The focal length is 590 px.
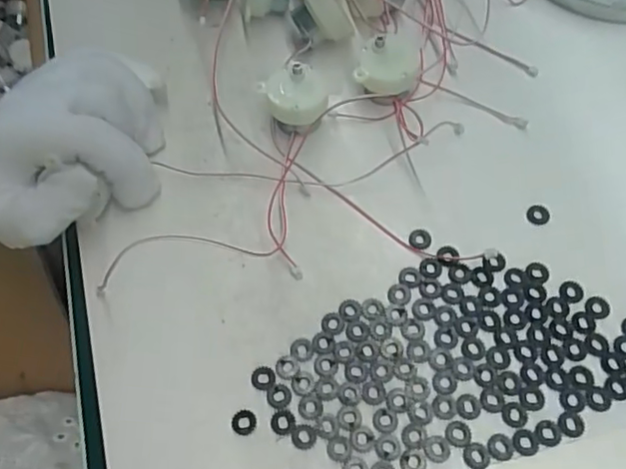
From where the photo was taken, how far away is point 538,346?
0.27 m

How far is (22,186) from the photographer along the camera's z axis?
27.7 cm

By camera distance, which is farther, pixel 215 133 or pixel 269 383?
pixel 215 133

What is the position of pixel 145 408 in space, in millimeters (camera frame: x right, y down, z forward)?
(-73, 76, 259)

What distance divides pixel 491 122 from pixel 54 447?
333mm

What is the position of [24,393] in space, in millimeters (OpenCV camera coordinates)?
(-200, 110, 410)

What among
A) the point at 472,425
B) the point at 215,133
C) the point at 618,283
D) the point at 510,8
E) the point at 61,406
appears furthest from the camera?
the point at 61,406

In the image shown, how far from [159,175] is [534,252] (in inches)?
7.43

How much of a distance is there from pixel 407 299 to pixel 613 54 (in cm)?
18.7

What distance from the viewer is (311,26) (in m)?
0.33

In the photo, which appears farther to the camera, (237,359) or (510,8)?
(510,8)

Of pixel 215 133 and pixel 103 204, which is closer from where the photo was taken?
pixel 103 204

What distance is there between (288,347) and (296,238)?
5.6 cm

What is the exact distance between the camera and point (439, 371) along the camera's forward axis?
0.26m

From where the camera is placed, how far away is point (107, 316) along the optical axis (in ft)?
0.92

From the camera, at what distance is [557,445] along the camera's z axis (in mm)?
246

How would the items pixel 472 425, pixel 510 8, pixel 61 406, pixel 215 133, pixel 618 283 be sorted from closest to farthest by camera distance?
pixel 472 425
pixel 618 283
pixel 215 133
pixel 510 8
pixel 61 406

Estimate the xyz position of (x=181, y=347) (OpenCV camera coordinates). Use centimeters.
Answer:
(-6.0, 5.1, 26.9)

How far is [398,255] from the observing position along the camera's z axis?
0.937 ft

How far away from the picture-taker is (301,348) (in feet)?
0.87

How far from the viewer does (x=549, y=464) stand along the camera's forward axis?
0.800ft

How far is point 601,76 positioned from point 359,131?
0.442 ft

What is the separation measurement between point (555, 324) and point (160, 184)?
20.1 cm
